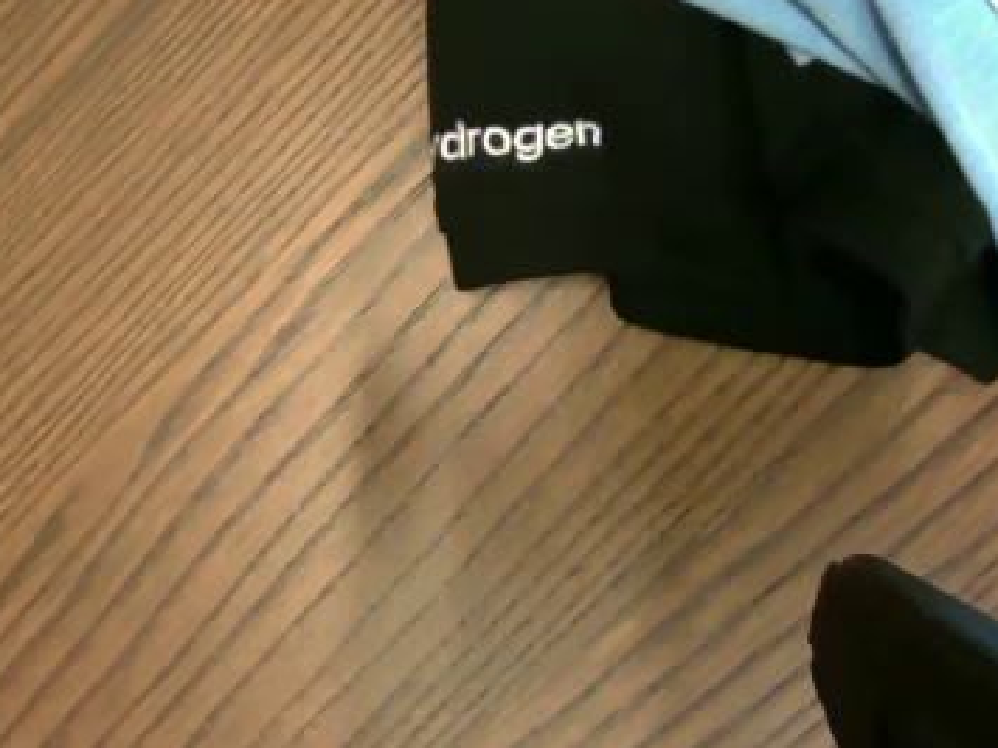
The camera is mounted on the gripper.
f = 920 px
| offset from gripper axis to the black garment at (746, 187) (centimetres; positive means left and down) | (-8.3, +0.0) |
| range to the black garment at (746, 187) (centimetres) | 21.2 |
